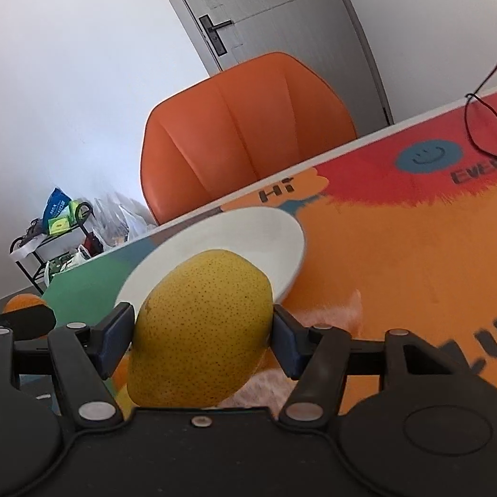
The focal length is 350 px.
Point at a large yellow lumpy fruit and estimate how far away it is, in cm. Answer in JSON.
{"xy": [203, 326], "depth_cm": 11.2}
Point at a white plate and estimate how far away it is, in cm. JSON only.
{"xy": [266, 236], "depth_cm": 35.9}
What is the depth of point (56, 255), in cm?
213.8
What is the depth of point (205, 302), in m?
0.115
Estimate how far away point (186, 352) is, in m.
0.110
